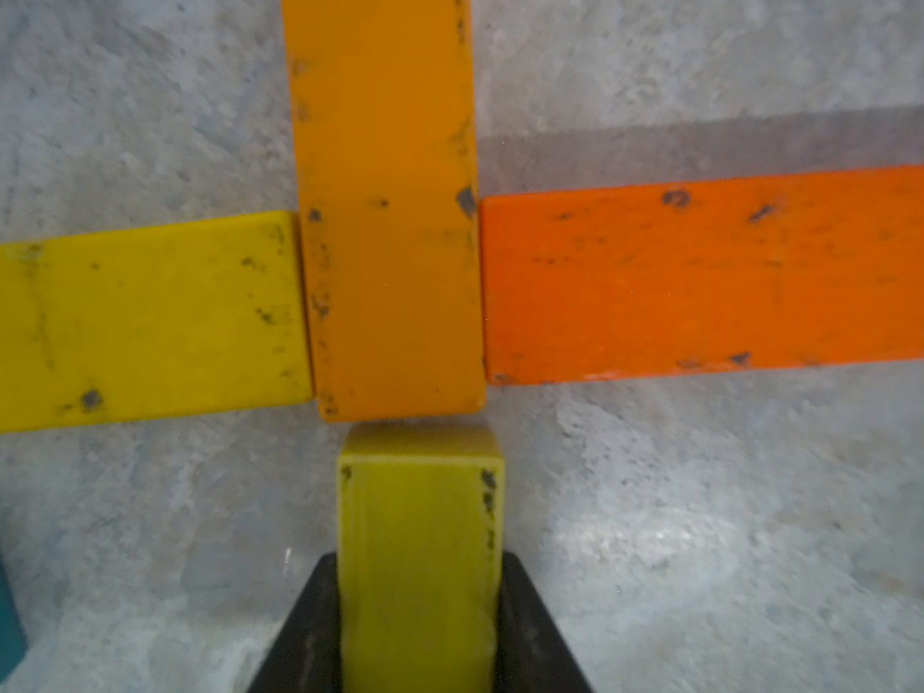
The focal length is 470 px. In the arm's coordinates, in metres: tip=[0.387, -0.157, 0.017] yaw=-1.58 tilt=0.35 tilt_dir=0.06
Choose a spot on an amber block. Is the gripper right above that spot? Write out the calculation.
Amber block: pixel (384, 133)
Going straight down, the gripper lands at: (421, 569)
Offset right in the image: about -0.006 m
Offset up in the image: about 0.077 m
Image right, in the arm's axes = (cos(yaw), sin(yaw)) = (cos(-1.58), sin(-1.58)) = (-0.009, -1.000)
Image up, in the arm's axes = (-sin(yaw), cos(yaw)) = (1.000, -0.009)
Move = offset right * image right + offset up * image up = -0.006 * (-0.009, -1.000) + 0.077 * (1.000, -0.009) = (0.077, 0.005) m
Goal = tip + move = (0.387, -0.157) + (0.077, 0.005) = (0.464, -0.152) m
Distance to move = sqrt(0.077^2 + 0.005^2) = 0.077 m
Lined up (within 0.02 m)? 0.077 >= 0.02, so no
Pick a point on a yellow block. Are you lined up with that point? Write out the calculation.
Yellow block: pixel (416, 497)
Going straight down, the gripper lands at: (421, 569)
Offset right in the image: about -0.001 m
Offset up in the image: about 0.023 m
Image right, in the arm's axes = (cos(yaw), sin(yaw)) = (cos(-1.58), sin(-1.58)) = (-0.009, -1.000)
Image up, in the arm's axes = (-sin(yaw), cos(yaw)) = (1.000, -0.009)
Move = offset right * image right + offset up * image up = -0.001 * (-0.009, -1.000) + 0.023 * (1.000, -0.009) = (0.023, 0.001) m
Goal = tip + move = (0.387, -0.157) + (0.023, 0.001) = (0.410, -0.156) m
Distance to move = sqrt(0.023^2 + 0.001^2) = 0.023 m
Lined up (within 0.02 m)? 0.023 >= 0.02, so no
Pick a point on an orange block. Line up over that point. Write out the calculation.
Orange block: pixel (766, 270)
Going straight down, the gripper lands at: (421, 569)
Offset right in the image: about 0.053 m
Offset up in the image: about 0.057 m
Image right, in the arm's axes = (cos(yaw), sin(yaw)) = (cos(-1.58), sin(-1.58)) = (-0.009, -1.000)
Image up, in the arm's axes = (-sin(yaw), cos(yaw)) = (1.000, -0.009)
Move = offset right * image right + offset up * image up = 0.053 * (-0.009, -1.000) + 0.057 * (1.000, -0.009) = (0.057, -0.054) m
Goal = tip + move = (0.387, -0.157) + (0.057, -0.054) = (0.444, -0.211) m
Distance to move = sqrt(0.057^2 + (-0.054)^2) = 0.079 m
Lined up to begin with (within 0.02 m)? 0.079 >= 0.02, so no
